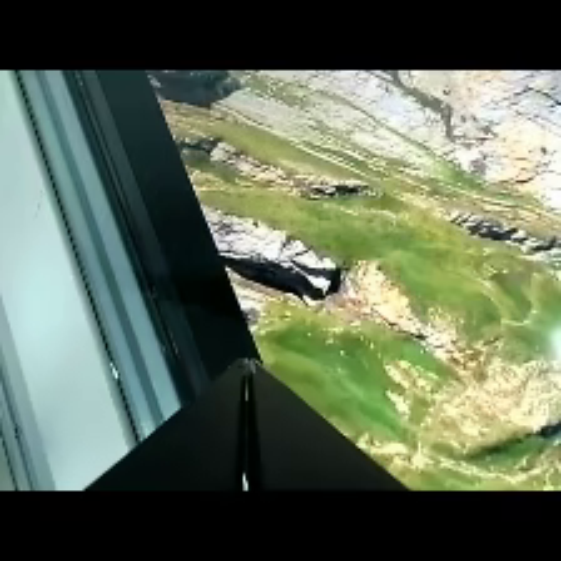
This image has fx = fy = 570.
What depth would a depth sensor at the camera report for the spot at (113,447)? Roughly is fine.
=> 16 in
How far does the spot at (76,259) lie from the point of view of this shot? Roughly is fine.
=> 18 in
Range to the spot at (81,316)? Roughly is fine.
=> 17 in
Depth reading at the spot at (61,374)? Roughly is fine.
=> 17 in
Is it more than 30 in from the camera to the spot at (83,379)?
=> Nope
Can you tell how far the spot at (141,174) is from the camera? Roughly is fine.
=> 19 in
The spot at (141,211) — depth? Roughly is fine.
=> 18 in
